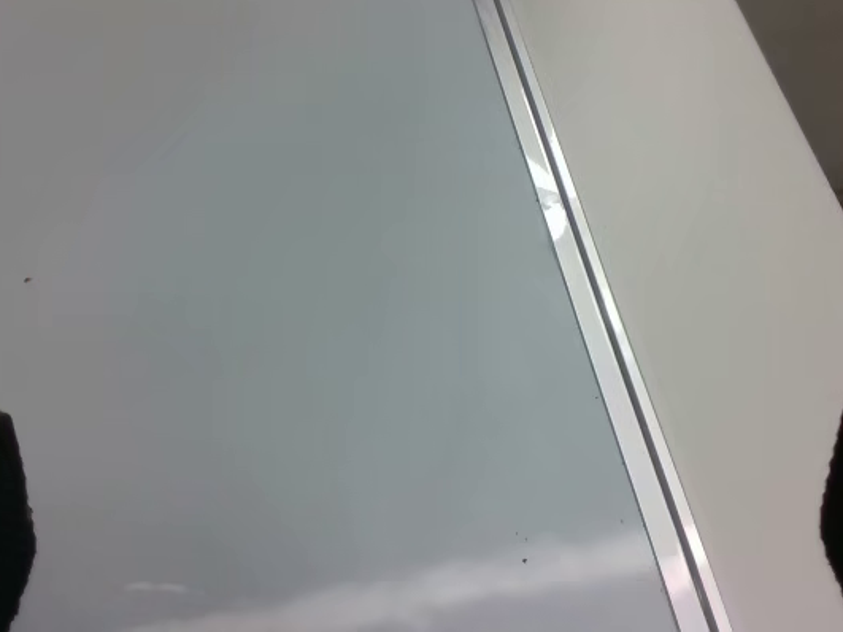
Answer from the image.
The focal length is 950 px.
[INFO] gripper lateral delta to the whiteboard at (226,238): left: 0.084 meters
